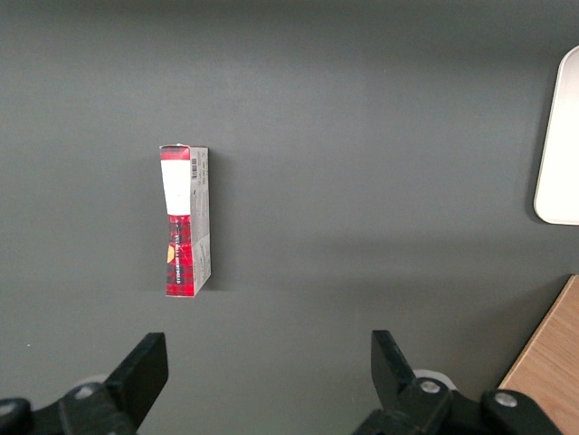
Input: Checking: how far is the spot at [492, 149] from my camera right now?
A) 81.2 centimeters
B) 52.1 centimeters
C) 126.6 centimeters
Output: B
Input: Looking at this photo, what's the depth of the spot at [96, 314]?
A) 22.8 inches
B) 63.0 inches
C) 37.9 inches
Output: A
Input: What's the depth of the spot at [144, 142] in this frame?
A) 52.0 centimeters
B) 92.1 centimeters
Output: A
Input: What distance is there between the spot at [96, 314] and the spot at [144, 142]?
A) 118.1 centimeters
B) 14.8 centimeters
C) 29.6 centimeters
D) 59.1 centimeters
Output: C
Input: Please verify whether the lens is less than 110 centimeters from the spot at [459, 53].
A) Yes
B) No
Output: A
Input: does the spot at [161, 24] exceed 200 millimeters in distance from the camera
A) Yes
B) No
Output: A
